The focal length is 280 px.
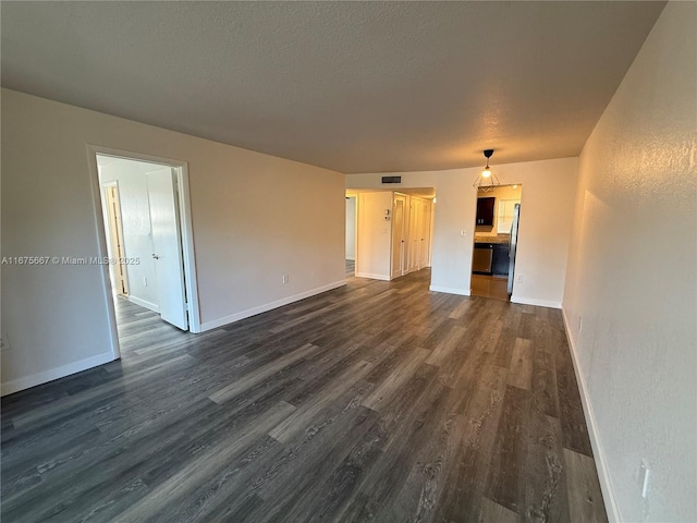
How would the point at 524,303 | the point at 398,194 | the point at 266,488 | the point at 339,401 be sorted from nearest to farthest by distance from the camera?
the point at 266,488 < the point at 339,401 < the point at 524,303 < the point at 398,194

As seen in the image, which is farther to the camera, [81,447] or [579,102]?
[579,102]

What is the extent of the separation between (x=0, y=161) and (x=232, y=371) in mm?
2456

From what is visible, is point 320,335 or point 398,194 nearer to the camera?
point 320,335

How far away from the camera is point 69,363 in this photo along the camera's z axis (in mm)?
2605

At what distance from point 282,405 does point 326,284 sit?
12.1 ft

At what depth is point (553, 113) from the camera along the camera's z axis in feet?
8.28

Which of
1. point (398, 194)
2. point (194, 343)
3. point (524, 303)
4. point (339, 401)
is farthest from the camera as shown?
point (398, 194)

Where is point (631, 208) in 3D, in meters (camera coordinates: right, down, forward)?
(1.56, -0.29, 1.55)

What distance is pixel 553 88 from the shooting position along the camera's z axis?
80.8 inches

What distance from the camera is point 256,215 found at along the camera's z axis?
4.18 meters

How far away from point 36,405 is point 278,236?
10.2 feet

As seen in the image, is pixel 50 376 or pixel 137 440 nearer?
pixel 137 440

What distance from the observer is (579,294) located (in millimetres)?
2900

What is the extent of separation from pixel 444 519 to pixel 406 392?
100cm

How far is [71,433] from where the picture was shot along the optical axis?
1.92 metres

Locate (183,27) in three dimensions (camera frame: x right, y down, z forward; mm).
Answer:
(-855, -1211, 1455)

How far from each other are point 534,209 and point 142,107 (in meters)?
5.31

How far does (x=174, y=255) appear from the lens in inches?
139

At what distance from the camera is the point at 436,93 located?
212 cm

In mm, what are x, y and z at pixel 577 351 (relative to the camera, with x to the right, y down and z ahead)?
(2187, 857, 2678)

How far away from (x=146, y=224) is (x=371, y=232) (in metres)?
4.51

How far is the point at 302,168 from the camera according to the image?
492 cm
